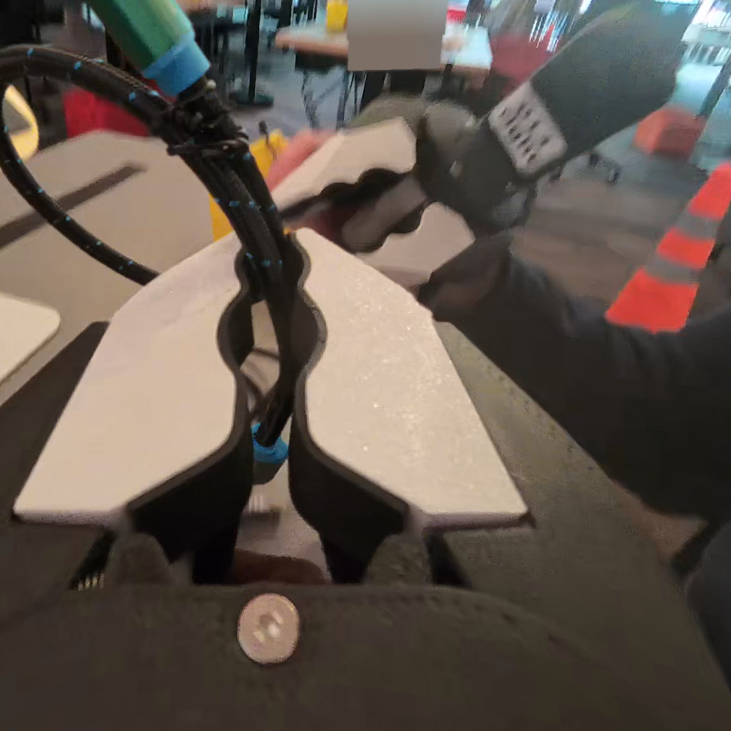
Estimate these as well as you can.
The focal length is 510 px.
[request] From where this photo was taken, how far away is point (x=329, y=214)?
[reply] The camera is 10.3 inches from point (x=329, y=214).
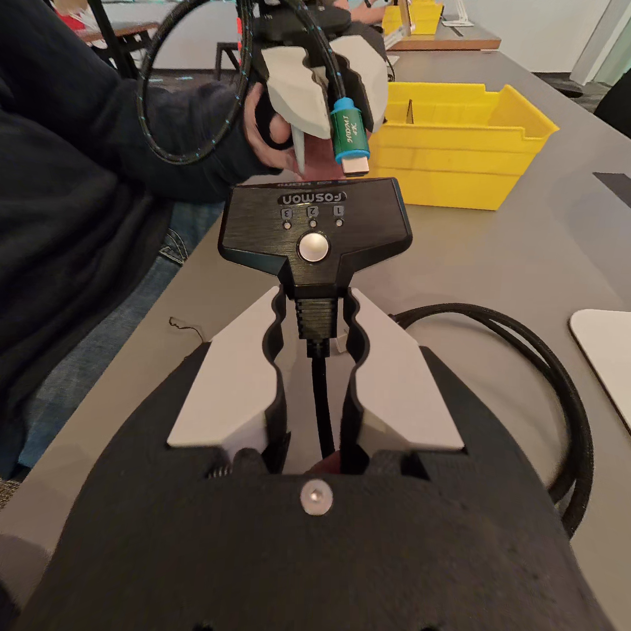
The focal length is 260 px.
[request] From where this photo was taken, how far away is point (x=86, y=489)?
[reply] The camera is 2.1 inches from point (x=86, y=489).
